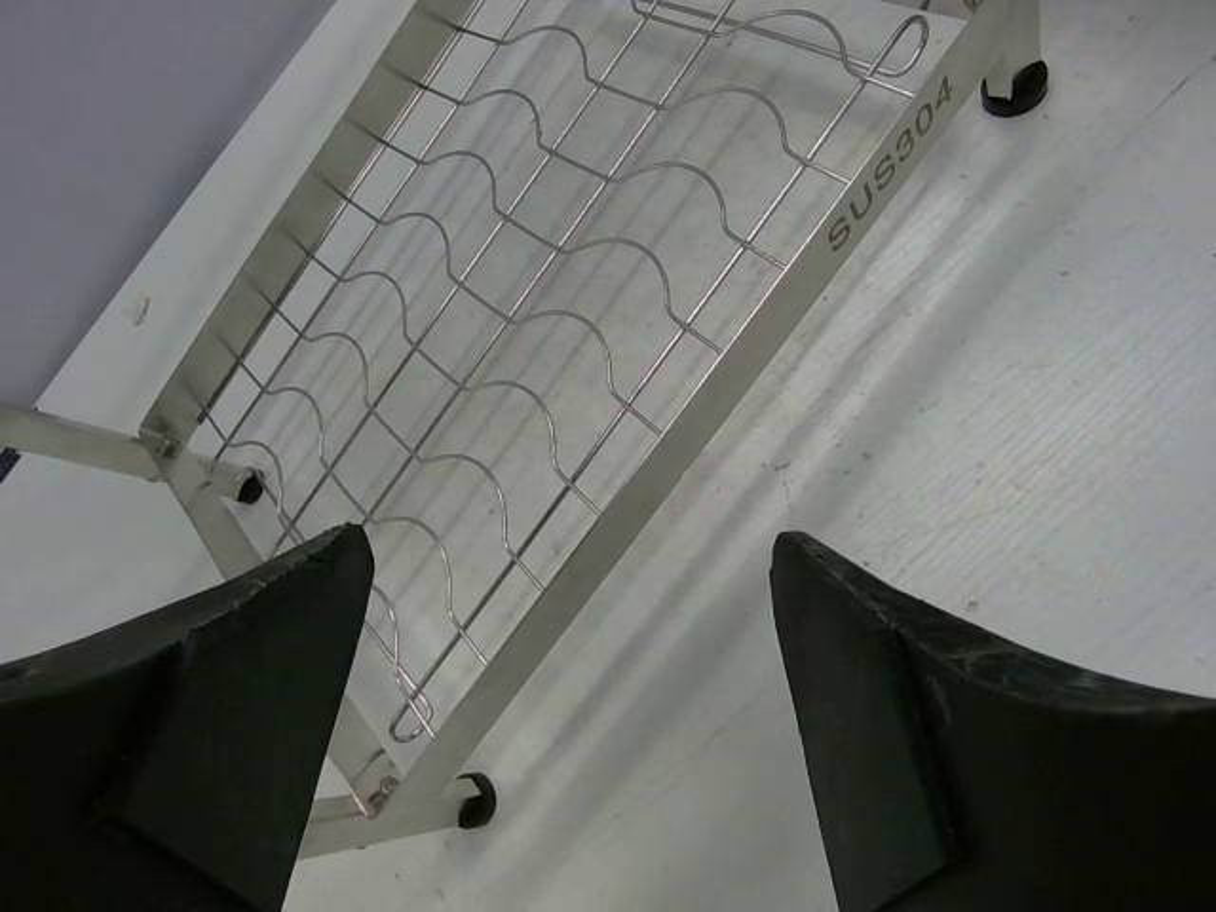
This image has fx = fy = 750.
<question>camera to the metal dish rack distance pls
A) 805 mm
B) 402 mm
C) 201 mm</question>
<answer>B) 402 mm</answer>
